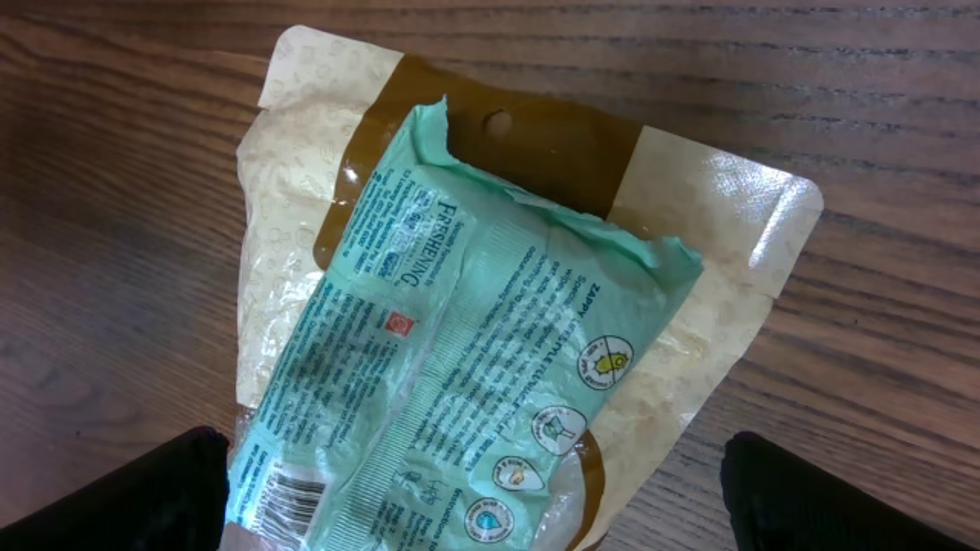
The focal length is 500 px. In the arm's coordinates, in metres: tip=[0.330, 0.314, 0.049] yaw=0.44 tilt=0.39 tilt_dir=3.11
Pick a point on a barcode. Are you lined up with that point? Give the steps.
Barcode: at (291, 495)
Where the gripper would land: (514, 408)
Offset right in the picture ≈ -0.050 m
Offset up in the picture ≈ -0.025 m
Picture right, in the arm's axes = (cos(yaw), sin(yaw)) = (cos(0.44), sin(0.44)) = (0.905, 0.426)
Picture up, in the arm's axes = (-sin(yaw), cos(yaw)) = (-0.426, 0.905)
Move = offset right × picture right + offset up × picture up = -0.050 × (0.905, 0.426) + (-0.025) × (-0.426, 0.905) = (-0.035, -0.044) m
Goal = tip + move = (0.330, 0.314) + (-0.035, -0.044) = (0.295, 0.270) m
Distance to move = √((-0.035)² + (-0.044)²) = 0.056 m
Lined up (within 0.02 m)? 0.056 ≥ 0.02, so no
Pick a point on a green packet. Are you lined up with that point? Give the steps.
Green packet: at (492, 303)
Where the gripper would land: (514, 408)
Offset right in the picture ≈ -0.005 m
Offset up in the picture ≈ 0.024 m
Picture right, in the arm's axes = (cos(yaw), sin(yaw)) = (cos(0.44), sin(0.44)) = (0.905, 0.426)
Picture up, in the arm's axes = (-sin(yaw), cos(yaw)) = (-0.426, 0.905)
Move = offset right × picture right + offset up × picture up = -0.005 × (0.905, 0.426) + 0.024 × (-0.426, 0.905) = (-0.015, 0.020) m
Goal = tip + move = (0.330, 0.314) + (-0.015, 0.020) = (0.315, 0.334) m
Distance to move = √((-0.015)² + 0.020²) = 0.025 m
Lined up (within 0.02 m)? 0.025 ≥ 0.02, so no
